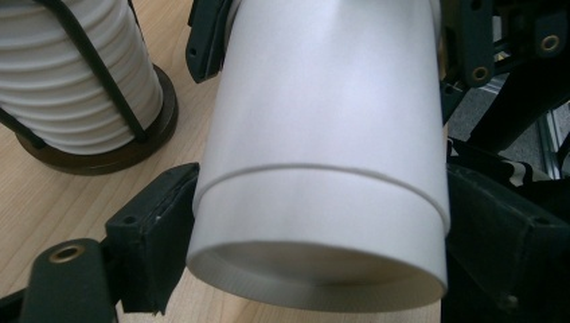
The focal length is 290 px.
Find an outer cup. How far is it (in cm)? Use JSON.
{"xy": [321, 226], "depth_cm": 5.5}
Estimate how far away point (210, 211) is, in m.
0.07
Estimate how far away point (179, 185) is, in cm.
8.3
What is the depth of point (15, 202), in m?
0.19
